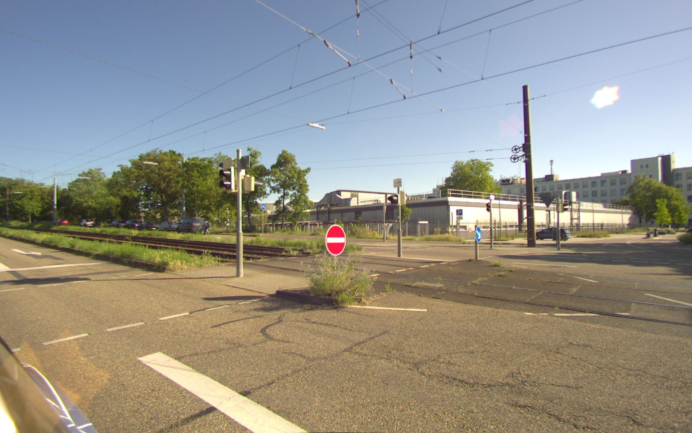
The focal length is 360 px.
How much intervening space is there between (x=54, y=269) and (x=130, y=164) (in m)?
64.1

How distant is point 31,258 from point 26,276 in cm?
632

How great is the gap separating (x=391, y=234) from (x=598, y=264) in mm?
21455

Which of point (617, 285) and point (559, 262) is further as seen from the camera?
point (559, 262)

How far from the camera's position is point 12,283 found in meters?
8.92

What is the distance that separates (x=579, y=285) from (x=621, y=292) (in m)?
0.86

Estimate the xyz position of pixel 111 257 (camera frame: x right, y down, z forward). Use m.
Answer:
(-8.71, 1.56, 13.66)

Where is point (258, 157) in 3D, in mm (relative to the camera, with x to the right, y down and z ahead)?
(-10828, -7397, 47542)

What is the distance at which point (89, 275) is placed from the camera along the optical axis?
10120 millimetres

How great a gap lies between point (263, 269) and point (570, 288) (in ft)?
25.9

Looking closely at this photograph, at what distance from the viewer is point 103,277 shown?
9756 mm

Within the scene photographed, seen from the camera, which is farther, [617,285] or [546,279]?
[546,279]

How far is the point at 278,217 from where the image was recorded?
4287 cm

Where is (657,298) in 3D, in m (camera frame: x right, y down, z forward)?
(5.90, 1.51, 6.68)

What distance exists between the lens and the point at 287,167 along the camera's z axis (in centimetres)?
4546

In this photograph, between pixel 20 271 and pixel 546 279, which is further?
pixel 20 271

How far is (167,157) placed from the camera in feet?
197

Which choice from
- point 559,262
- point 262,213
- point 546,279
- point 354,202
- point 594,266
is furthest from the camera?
point 354,202

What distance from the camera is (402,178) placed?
1516 cm

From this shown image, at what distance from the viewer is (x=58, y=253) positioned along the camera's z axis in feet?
57.4

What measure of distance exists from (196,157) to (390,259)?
1939 inches

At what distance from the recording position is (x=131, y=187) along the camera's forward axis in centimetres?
7061

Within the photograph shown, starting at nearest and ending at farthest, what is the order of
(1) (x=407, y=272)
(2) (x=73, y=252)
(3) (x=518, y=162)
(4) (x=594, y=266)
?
(1) (x=407, y=272) < (4) (x=594, y=266) < (2) (x=73, y=252) < (3) (x=518, y=162)
